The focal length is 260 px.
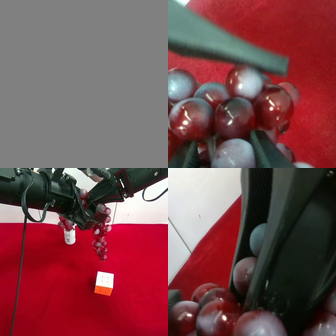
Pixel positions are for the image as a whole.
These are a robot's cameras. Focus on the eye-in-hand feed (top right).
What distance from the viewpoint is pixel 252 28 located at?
1.897 feet

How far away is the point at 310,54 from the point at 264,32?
0.427 ft

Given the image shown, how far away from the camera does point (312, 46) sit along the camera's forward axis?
47.2cm

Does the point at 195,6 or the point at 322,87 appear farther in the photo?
the point at 195,6

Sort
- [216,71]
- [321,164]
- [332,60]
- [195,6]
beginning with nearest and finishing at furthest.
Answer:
[321,164]
[332,60]
[216,71]
[195,6]

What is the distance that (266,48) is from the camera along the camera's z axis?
1.750 ft

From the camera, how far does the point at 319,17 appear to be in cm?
48.5

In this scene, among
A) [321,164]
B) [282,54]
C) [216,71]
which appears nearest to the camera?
[321,164]

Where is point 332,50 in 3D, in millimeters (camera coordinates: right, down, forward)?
(141, -59, 445)

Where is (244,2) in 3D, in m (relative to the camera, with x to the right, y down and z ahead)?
(-0.017, -0.195, 0.624)

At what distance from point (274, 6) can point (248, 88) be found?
487 mm

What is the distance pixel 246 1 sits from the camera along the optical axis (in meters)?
0.622

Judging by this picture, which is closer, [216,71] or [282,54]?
[282,54]

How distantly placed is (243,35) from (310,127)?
0.895ft

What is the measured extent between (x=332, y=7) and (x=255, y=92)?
419 mm

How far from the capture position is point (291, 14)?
0.527 m

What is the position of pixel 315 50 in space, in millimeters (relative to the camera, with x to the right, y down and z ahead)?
(115, -61, 465)

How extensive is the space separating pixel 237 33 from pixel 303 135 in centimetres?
29.5

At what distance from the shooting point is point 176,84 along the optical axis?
0.381 ft

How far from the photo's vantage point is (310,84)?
1.464 ft

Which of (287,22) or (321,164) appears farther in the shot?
(287,22)

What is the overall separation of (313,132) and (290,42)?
0.609 feet

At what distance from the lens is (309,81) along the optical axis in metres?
0.450
